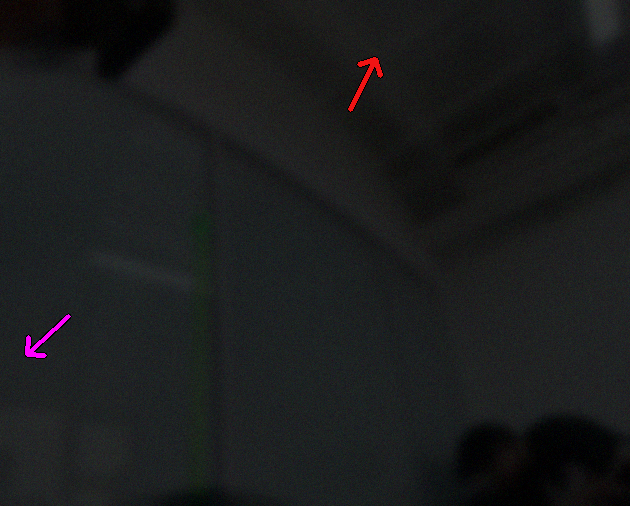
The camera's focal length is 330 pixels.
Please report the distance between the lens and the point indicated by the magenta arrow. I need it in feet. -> 1.4 feet
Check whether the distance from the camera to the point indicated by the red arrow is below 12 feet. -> yes
